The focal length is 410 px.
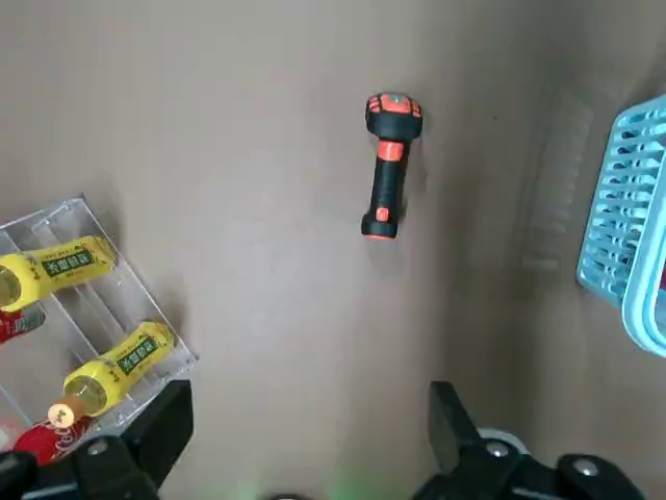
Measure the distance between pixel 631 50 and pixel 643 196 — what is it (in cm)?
22.4

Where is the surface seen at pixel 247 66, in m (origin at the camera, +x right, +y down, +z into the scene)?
(-0.123, -0.266, 0.563)

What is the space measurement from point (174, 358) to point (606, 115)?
2.421 ft

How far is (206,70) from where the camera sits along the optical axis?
56.7 centimetres

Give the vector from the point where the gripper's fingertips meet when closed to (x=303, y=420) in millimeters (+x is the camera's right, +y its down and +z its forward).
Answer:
(-44, 220, 508)

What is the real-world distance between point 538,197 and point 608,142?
0.382 feet

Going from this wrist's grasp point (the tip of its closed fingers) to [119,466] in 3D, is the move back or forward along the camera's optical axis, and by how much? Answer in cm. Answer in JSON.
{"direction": "back", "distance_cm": 6.8}

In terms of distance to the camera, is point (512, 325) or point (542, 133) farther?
point (512, 325)

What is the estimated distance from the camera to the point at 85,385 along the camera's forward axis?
1.564 ft

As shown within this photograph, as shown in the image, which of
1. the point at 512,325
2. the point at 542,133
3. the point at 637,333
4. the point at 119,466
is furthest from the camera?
the point at 512,325

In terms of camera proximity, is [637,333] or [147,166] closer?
[637,333]

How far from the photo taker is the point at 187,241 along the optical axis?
0.614 m

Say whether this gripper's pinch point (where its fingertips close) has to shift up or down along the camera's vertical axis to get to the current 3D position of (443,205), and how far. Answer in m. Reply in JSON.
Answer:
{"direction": "up", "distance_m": 0.124}

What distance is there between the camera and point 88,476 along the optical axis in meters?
0.085

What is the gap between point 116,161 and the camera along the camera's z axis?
0.596m

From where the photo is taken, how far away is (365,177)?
586 mm

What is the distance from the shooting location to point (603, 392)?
63.2cm

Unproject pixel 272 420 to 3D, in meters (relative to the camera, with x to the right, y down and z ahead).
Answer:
(-0.104, 0.272, 0.666)

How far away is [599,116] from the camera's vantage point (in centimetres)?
55.6

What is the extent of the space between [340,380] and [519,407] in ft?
0.953

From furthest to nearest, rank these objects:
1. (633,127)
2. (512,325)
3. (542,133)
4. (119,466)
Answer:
(512,325)
(542,133)
(633,127)
(119,466)

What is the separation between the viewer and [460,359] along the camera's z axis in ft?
2.073

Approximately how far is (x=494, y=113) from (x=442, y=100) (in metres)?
0.075

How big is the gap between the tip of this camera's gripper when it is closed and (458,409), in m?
0.060

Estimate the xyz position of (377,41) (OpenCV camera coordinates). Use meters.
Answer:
(0.058, -0.294, 0.550)

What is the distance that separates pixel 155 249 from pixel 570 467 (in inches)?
24.65
